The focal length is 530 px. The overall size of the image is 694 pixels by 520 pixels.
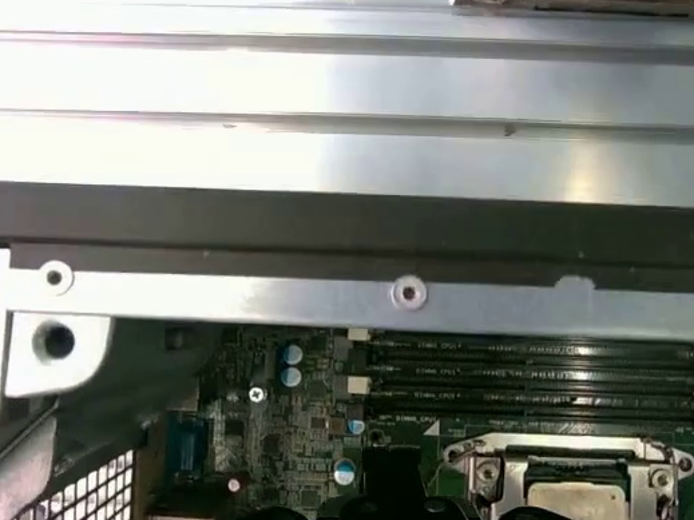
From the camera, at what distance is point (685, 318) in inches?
2.84

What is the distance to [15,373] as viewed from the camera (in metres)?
0.08

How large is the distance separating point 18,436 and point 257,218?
57 mm

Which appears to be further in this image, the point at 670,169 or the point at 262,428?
the point at 670,169

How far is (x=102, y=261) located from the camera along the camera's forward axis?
0.247 feet

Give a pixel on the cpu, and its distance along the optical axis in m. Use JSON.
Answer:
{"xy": [581, 505], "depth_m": 0.204}

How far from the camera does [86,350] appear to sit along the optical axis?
0.08m

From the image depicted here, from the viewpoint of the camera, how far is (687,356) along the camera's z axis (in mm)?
213

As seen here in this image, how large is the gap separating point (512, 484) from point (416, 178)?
0.457ft

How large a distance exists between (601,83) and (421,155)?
0.09 meters

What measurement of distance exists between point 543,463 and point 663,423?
53mm

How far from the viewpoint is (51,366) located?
7.6cm

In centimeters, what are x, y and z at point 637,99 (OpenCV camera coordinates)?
(13.9, -7.7, 25.2)

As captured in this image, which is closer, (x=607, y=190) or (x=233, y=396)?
(x=233, y=396)

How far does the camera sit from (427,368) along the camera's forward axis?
217 millimetres

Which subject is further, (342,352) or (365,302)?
(342,352)

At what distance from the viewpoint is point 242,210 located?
0.07 meters

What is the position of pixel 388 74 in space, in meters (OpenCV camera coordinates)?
(0.020, -0.090, 0.256)

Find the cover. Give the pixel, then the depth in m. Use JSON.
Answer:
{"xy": [483, 469], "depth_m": 0.208}
